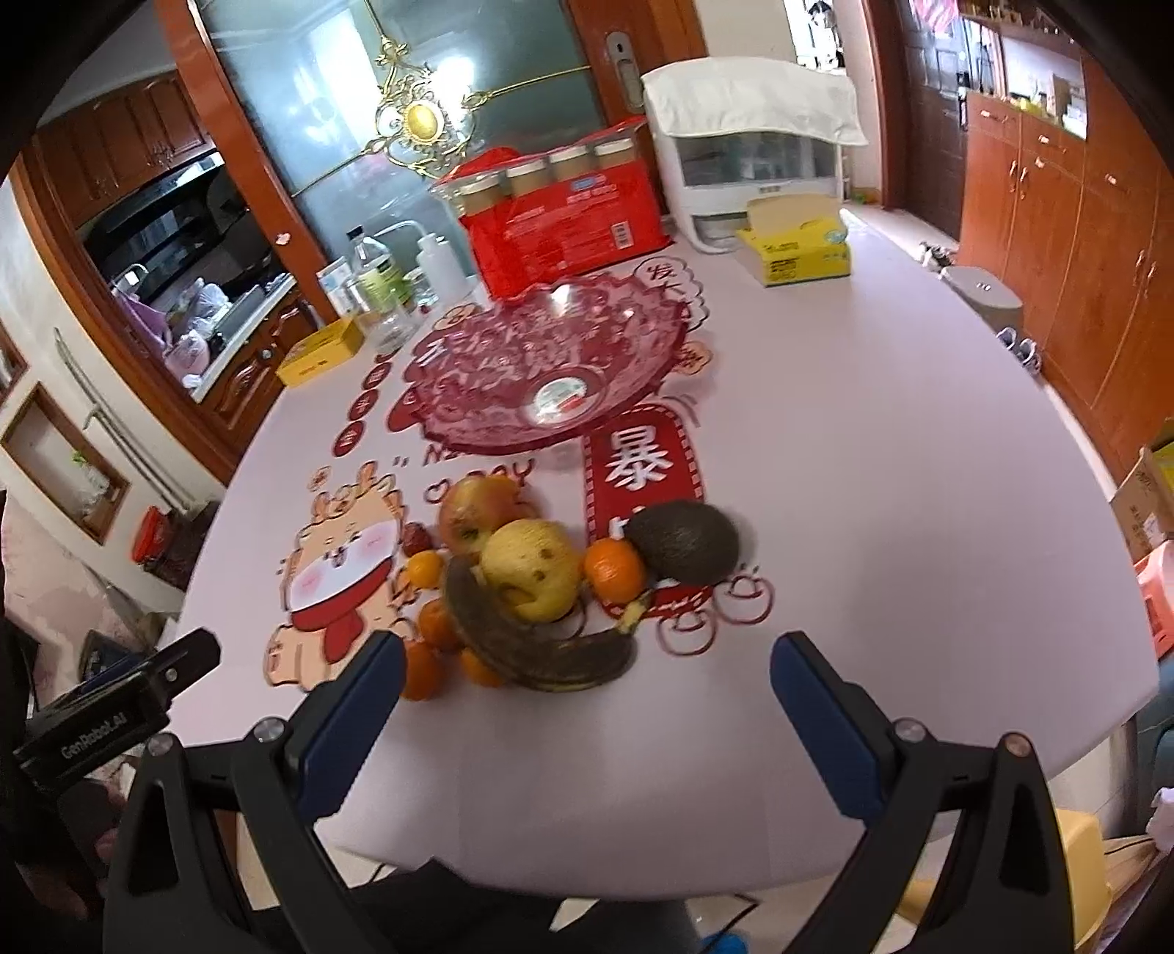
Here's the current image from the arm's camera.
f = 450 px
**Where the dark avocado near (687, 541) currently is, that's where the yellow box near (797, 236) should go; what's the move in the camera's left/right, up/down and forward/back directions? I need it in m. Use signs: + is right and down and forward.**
[-0.204, 0.363, -0.178]

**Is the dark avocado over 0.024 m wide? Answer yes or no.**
Yes.

